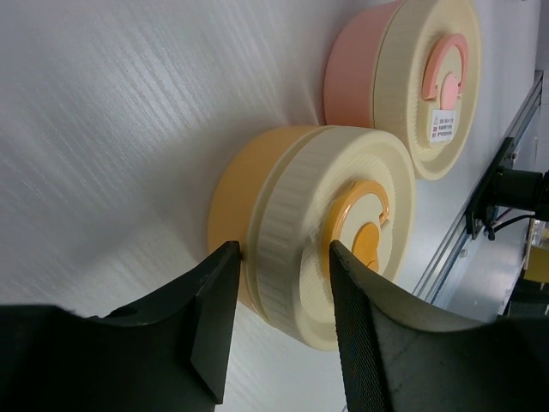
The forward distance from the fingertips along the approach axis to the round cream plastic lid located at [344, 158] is 26 mm.
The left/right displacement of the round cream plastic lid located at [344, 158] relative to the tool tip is 27 mm right.
